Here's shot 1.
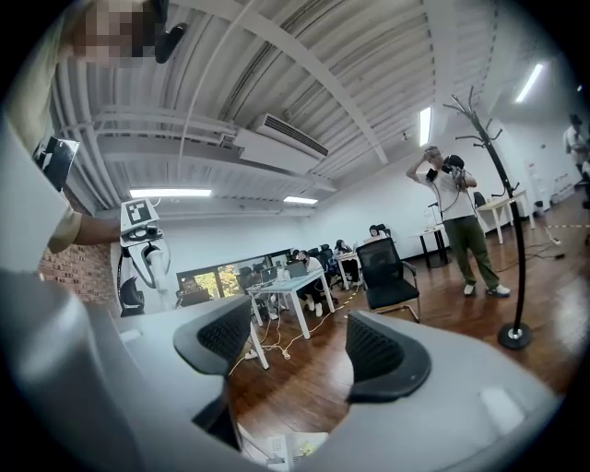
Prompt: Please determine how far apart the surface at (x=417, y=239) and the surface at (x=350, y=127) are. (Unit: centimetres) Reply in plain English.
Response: Just about 297 cm.

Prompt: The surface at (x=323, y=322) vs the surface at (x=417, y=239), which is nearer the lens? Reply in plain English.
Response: The closer one is the surface at (x=323, y=322).

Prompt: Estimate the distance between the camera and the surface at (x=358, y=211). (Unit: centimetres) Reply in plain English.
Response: 384 cm from the camera.

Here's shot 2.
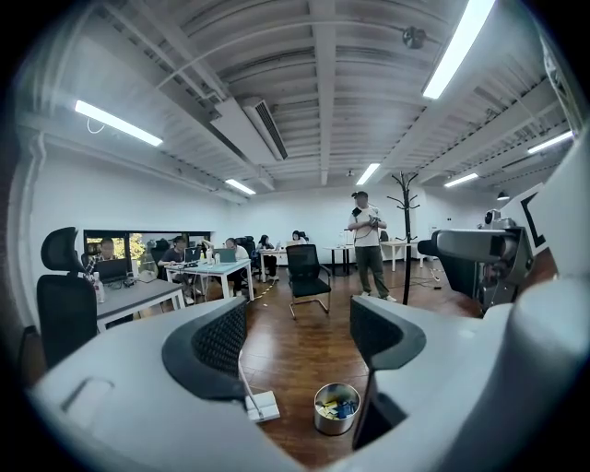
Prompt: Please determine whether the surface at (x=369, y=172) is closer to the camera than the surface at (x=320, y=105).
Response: No

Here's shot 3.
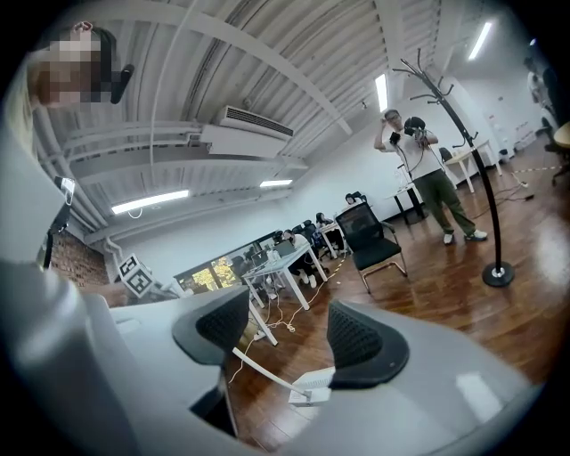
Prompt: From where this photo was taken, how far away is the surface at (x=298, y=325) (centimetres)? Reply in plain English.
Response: Roughly 141 cm.

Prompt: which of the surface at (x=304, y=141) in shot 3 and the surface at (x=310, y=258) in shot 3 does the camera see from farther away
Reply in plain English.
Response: Farther: the surface at (x=304, y=141) in shot 3

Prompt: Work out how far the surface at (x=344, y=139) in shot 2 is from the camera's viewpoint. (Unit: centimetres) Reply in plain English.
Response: Depth: 236 cm.

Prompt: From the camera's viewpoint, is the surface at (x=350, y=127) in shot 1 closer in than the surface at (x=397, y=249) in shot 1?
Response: Yes

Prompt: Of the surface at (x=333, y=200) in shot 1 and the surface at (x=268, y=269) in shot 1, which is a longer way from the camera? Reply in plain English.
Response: Probably the surface at (x=333, y=200) in shot 1.

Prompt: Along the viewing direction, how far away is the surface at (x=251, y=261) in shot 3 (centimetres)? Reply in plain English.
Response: It's roughly 279 cm from the lens.

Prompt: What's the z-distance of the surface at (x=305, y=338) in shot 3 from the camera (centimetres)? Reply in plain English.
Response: Roughly 115 cm.

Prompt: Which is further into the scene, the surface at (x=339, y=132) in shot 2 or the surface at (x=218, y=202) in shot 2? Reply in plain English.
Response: The surface at (x=218, y=202) in shot 2 is the farther one.

